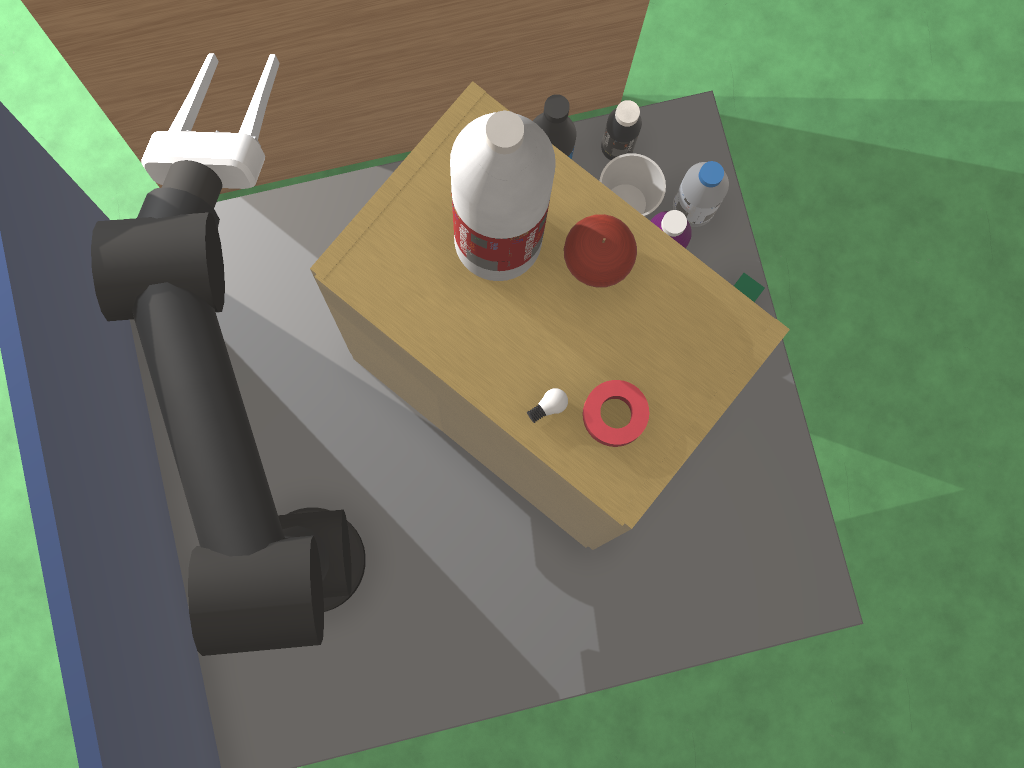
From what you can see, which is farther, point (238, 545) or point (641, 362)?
point (641, 362)

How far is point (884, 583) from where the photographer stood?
244.3 cm

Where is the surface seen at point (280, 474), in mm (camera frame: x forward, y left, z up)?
(1755, 300, -117)

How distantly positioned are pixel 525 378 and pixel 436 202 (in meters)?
0.20

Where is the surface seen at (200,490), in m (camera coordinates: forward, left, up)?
(1.257, 0.289, -0.099)

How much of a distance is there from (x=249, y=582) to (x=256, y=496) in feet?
0.28

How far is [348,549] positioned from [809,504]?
60.1 centimetres

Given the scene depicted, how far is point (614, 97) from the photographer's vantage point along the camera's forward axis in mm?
2539

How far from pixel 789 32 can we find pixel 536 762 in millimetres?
1449

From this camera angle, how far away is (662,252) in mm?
1360

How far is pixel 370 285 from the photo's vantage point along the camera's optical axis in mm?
1347

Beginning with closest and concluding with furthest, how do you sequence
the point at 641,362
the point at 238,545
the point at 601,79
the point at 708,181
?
the point at 238,545, the point at 641,362, the point at 708,181, the point at 601,79

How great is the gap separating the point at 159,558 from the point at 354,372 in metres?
0.35

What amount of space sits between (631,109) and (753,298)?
29.4cm

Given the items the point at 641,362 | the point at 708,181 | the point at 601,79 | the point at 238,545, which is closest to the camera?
the point at 238,545

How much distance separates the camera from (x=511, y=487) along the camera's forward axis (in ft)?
5.77

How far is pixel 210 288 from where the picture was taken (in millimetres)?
1314

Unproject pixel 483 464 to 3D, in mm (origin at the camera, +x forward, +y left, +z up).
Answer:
(1761, 37, -105)

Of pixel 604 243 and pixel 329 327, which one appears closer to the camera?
pixel 604 243

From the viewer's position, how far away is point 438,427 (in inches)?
69.39

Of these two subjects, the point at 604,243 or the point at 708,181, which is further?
the point at 708,181

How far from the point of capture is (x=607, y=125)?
175.4 centimetres

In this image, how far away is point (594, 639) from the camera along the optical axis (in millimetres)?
1730
